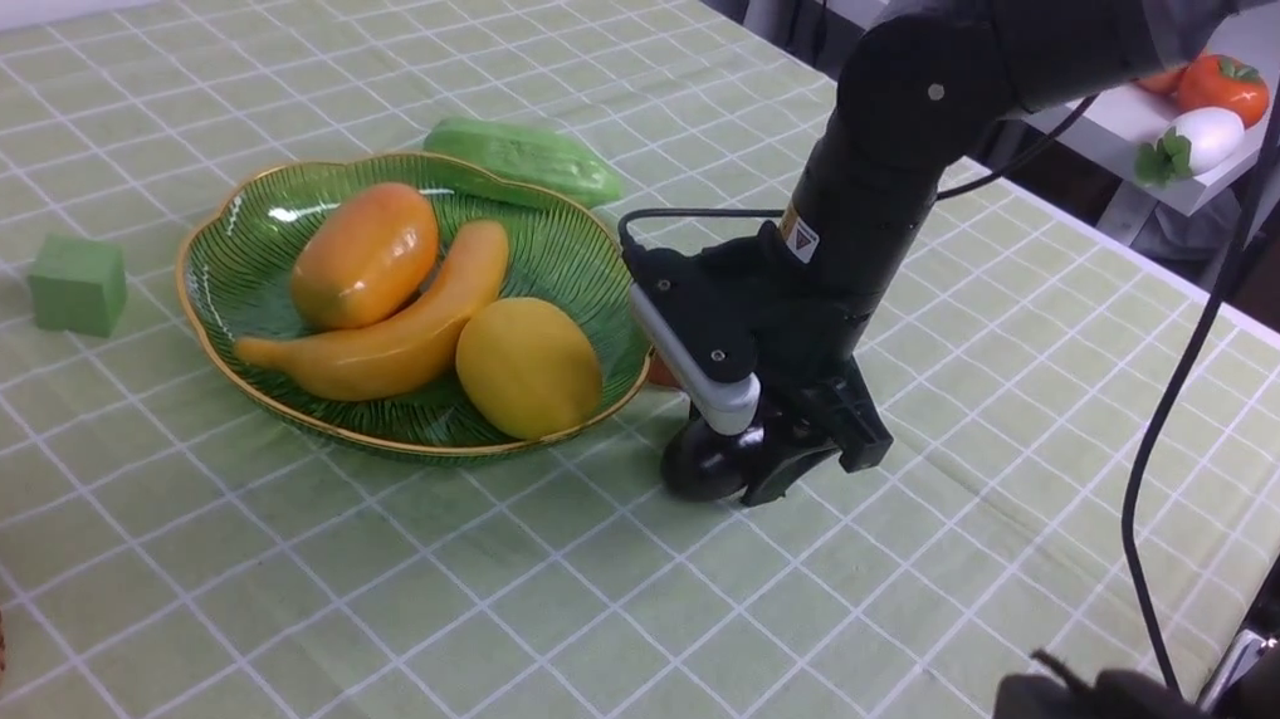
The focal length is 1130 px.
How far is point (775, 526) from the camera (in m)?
0.621
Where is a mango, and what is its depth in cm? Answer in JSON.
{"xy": [524, 353], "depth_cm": 54.5}
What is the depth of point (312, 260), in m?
0.573
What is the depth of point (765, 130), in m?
0.926
